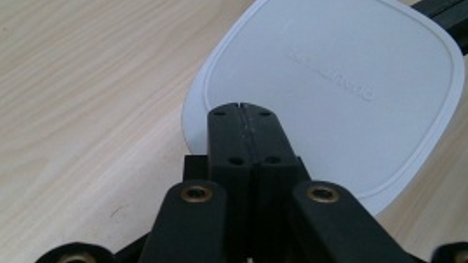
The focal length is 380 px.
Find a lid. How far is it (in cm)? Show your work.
Location: (329, 54)
Endpoints: (215, 48), (446, 126)
Apparent size = √((446 - 215)² + (126 - 48)²) = 244 px
Real size ≈ 7.2 cm
Distance = focal length × real size / apparent size = 380 × 7.2 / 244 = 11.2 cm
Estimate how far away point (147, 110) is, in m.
0.261
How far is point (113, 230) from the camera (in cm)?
21.3
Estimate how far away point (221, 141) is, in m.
0.094
